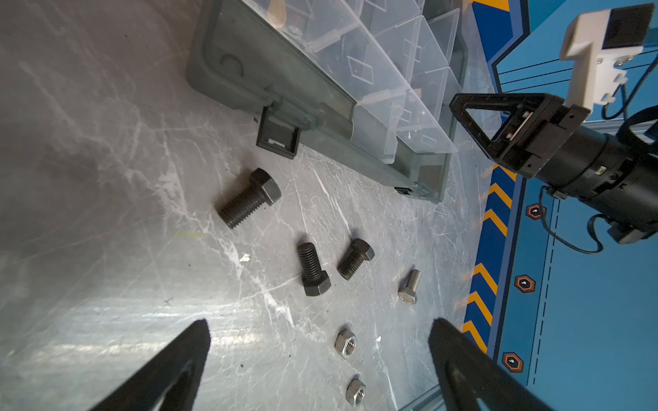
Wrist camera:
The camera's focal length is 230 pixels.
- Is the silver bolt at column 407, row 291's pixel column index in the image lower than the black screw at column 264, row 191's?
1. no
2. yes
- 1. no
- If the black screw at column 264, row 191 and the silver bolt at column 407, row 291 were both pushed rightward across the camera's view, which of the black screw at column 264, row 191 or the silver bolt at column 407, row 291 would be in the lead?
1. the silver bolt
2. the black screw
- 1. the silver bolt
- Suppose the image is a map with north at the bottom. Is the silver bolt at column 407, row 291 north of the black screw at column 264, row 191?
1. yes
2. no
- 1. yes
